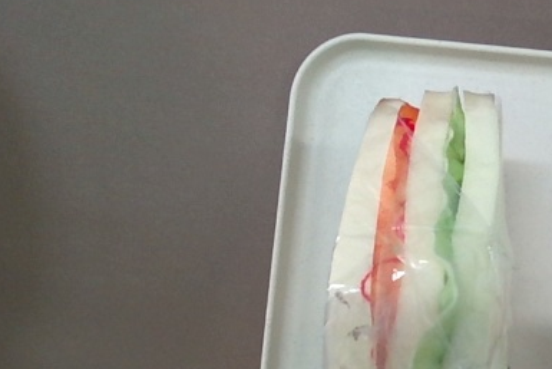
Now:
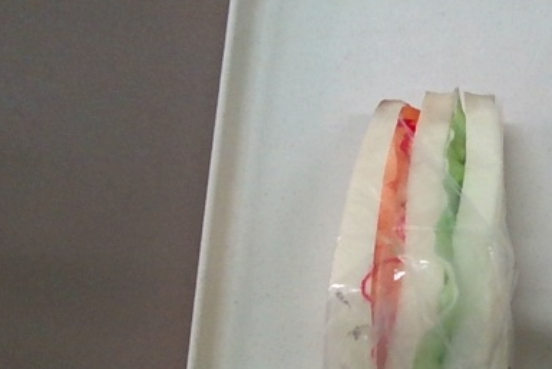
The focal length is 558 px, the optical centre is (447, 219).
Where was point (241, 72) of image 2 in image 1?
[298, 151]
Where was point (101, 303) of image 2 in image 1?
[175, 345]
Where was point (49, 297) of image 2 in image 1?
[129, 340]
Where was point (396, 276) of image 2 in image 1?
moved
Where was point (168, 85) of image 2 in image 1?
[232, 159]
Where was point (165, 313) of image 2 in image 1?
[232, 352]
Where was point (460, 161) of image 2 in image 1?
moved
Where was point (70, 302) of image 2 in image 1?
[148, 344]
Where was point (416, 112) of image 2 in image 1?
moved
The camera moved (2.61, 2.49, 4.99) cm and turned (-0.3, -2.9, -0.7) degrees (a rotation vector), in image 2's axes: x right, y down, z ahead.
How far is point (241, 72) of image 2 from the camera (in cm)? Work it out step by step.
Same point in image 1: (298, 151)
Lens distortion: small
Corrected for the turn = (298, 151) rotated by (0.3, 2.9, 0.7) degrees = (329, 147)
Shift in x = 329 - 241 = 88 px
Pixels from centre = 329 - 447 = -118 px
Depth = (focal length * move right - pixels from centre * move ahead) / shift = (558 * 2.61 - (-118) * 4.99) / 88 = (1456.38 - (-588.82)) / 88 = 2045.2 / 88 = 23.2 cm
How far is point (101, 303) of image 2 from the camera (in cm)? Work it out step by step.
Same point in image 1: (175, 345)
Lens distortion: small
Corrected for the turn = (175, 345) rotated by (0.3, 2.9, 0.7) degrees = (208, 336)
Shift in x = 208 - 101 = 107 px
Pixels from centre = 208 - 447 = -239 px
Depth = (focal length * move right - pixels from centre * move ahead) / shift = (558 * 2.61 - (-239) * 4.99) / 107 = (1456.38 - (-1192.61)) / 107 = 2648.99 / 107 = 24.8 cm
